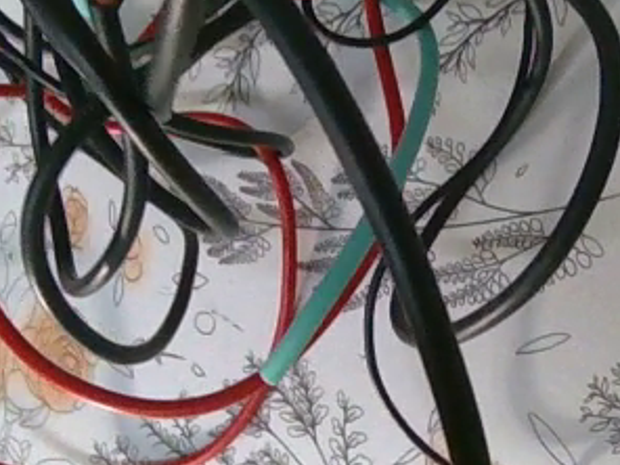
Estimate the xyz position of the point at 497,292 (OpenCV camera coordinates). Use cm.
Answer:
(3.7, 1.2, 15.7)

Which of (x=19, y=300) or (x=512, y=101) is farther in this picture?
(x=19, y=300)

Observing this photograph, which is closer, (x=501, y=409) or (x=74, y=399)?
(x=501, y=409)

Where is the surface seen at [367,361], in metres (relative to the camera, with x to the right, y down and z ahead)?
(0.013, 0.027, 0.175)

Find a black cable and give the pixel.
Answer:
(409, 306)

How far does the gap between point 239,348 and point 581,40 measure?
0.103 meters

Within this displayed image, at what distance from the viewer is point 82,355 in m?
0.227

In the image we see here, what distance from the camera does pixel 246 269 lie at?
0.194 metres

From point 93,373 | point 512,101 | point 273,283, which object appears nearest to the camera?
point 512,101

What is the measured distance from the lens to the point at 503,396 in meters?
0.157

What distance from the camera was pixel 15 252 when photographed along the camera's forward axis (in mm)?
245

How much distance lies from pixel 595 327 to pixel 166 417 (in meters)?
0.101

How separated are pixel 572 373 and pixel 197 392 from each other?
9.4 centimetres

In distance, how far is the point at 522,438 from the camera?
154 millimetres

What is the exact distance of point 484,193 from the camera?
0.159 metres

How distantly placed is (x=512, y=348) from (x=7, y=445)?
0.160m

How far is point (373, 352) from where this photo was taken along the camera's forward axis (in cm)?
17.4

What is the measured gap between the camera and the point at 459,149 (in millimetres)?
162
